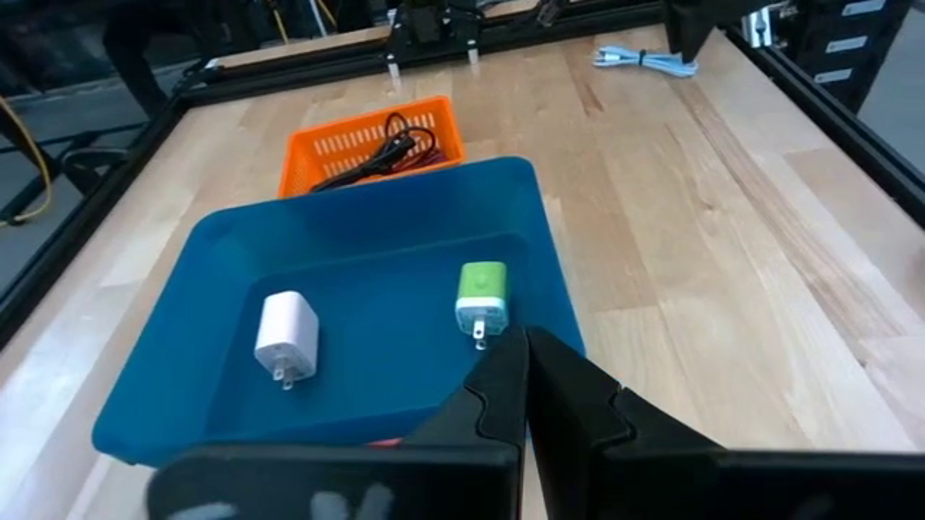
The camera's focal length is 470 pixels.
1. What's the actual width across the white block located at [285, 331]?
My estimate is 4.2 cm.
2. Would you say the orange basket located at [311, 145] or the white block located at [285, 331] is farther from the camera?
That would be the orange basket.
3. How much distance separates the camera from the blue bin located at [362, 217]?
Around 36.2 cm.
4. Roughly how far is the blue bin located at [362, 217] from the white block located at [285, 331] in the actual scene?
Approximately 11.1 cm.
